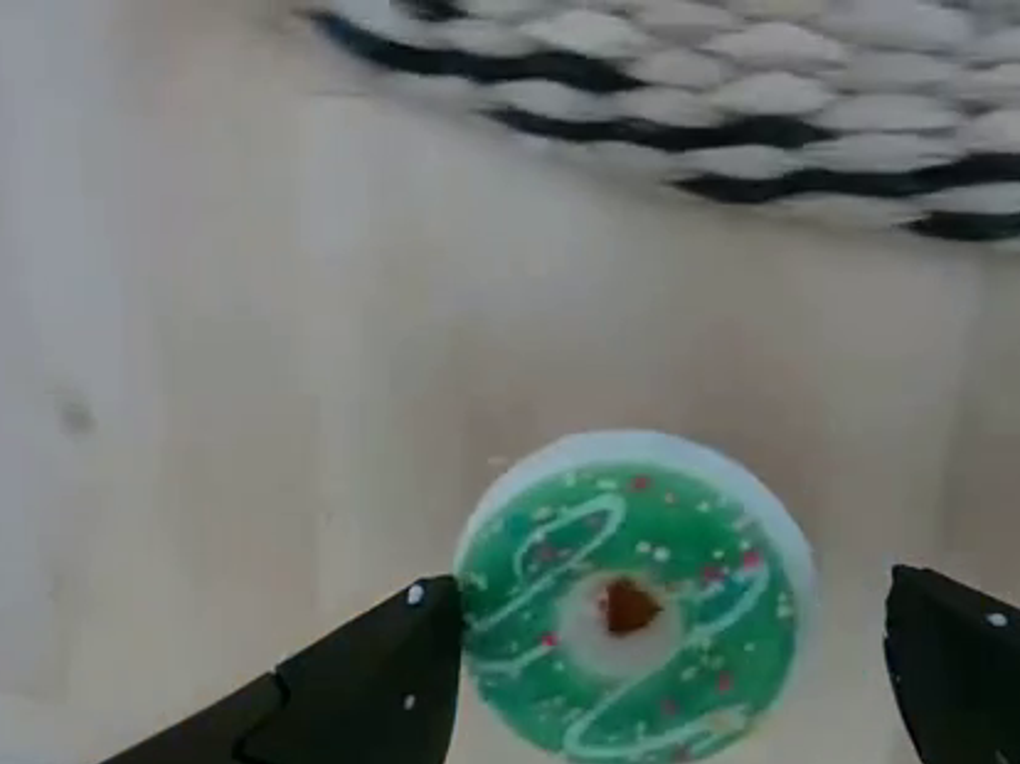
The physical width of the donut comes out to 4.7 centimeters.
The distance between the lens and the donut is 10.3 centimeters.
